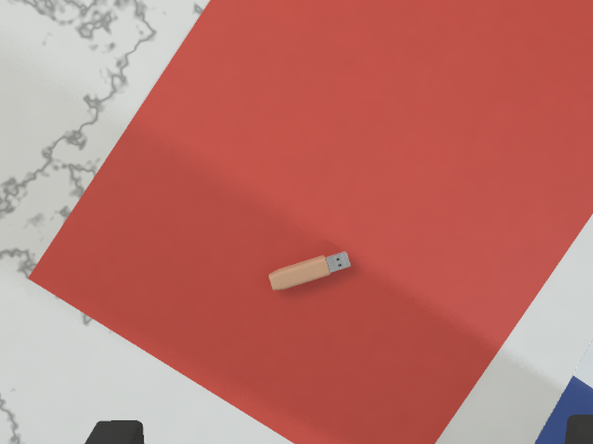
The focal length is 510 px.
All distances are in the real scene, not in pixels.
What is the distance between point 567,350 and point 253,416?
18.5cm

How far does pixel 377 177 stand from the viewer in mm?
284

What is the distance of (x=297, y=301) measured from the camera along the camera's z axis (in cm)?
28.9

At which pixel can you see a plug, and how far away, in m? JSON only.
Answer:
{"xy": [307, 271], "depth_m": 0.277}

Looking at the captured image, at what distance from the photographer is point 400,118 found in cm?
28.2

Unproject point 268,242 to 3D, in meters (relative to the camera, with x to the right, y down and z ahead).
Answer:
(-0.016, 0.012, 0.284)

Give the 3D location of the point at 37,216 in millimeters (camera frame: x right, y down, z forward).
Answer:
(-140, -3, 276)

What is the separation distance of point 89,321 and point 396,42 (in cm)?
22.8

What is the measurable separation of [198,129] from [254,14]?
0.226 ft

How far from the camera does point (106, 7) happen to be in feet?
0.88

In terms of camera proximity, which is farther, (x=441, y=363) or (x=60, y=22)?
(x=441, y=363)

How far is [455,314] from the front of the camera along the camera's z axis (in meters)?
0.29

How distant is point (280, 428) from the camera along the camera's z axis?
0.29 m

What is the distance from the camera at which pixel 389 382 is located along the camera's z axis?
11.67 inches

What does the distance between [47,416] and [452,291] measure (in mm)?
237

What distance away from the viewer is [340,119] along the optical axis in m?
0.28
